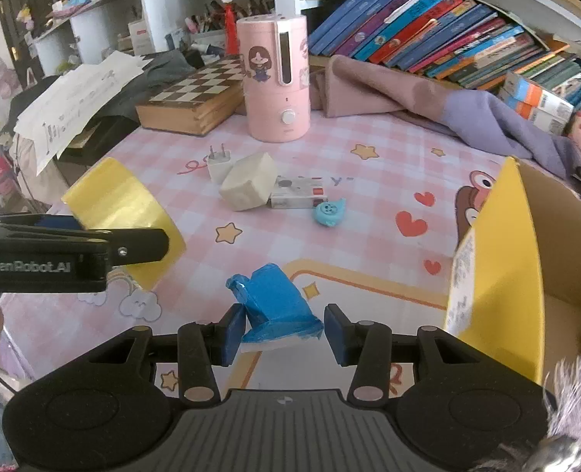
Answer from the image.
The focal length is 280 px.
Between the cream block located at (250, 182) and the white plug adapter located at (218, 164), the one more in the foreground is the cream block.
The depth of the pink humidifier located at (277, 74) is 293 millimeters.
The wooden chessboard box located at (194, 93) is at a depth of 391 millimeters.
When the mauve cloth located at (465, 113) and the open yellow cardboard box located at (496, 255) are compared by distance to the camera, the closer is the open yellow cardboard box.
The light blue droplet toy located at (329, 213) and the surface at (116, 67) differ in depth, and the closer of them is the light blue droplet toy located at (329, 213).
The direct distance between the pink humidifier located at (277, 74) and the open yellow cardboard box located at (496, 255) works out to 284 millimeters.
